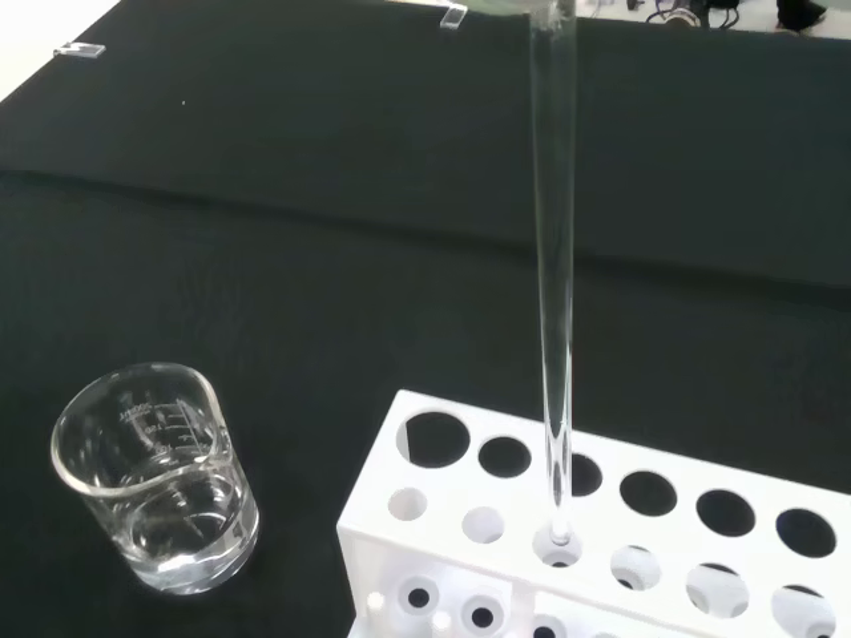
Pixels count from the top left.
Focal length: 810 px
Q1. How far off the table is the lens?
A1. 36.7 cm

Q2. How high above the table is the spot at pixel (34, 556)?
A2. 0.0 cm

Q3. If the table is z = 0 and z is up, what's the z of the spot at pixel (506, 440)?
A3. 8.0 cm

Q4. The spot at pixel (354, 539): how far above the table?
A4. 8.1 cm

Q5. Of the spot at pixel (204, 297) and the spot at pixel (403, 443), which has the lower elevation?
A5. the spot at pixel (204, 297)

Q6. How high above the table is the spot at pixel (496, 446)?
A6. 7.8 cm

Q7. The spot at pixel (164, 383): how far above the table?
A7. 8.9 cm

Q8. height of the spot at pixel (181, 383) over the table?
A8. 8.9 cm

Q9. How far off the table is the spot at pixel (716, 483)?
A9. 8.7 cm

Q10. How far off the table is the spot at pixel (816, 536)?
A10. 7.2 cm

